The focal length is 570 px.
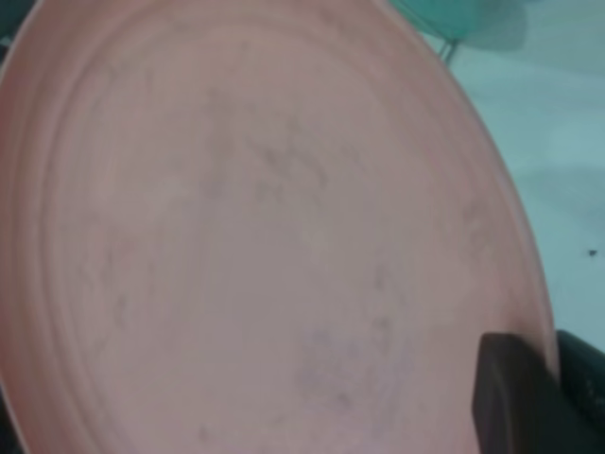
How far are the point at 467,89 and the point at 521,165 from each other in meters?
0.076

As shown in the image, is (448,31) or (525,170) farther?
(448,31)

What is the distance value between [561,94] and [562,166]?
0.050 m

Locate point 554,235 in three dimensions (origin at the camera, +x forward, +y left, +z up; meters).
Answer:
(0.374, -0.166, -0.003)

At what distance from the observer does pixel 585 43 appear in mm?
382

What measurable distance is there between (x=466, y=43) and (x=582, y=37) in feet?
0.277

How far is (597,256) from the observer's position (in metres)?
0.355

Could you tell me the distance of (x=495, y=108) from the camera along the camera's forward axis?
1.365ft

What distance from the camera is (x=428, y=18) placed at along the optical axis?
1.459 ft

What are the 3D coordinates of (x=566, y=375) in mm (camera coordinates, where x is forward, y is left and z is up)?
(114, -53, -28)

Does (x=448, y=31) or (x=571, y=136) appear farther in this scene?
(x=448, y=31)

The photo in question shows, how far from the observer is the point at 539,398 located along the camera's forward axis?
0.097m

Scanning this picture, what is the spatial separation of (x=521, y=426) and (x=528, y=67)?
0.370 m

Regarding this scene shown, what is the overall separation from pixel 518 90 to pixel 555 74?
25 millimetres

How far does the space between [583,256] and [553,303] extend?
0.113ft

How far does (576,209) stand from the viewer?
368 millimetres

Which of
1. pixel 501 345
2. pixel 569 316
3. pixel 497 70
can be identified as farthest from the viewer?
pixel 497 70

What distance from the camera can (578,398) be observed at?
0.111 metres

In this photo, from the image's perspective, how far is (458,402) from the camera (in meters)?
0.131

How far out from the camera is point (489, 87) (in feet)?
1.386

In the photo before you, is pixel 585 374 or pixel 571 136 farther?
pixel 571 136

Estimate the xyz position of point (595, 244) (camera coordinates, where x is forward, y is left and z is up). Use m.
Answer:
(0.357, -0.183, -0.008)

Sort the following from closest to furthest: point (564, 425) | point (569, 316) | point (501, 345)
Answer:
1. point (564, 425)
2. point (501, 345)
3. point (569, 316)
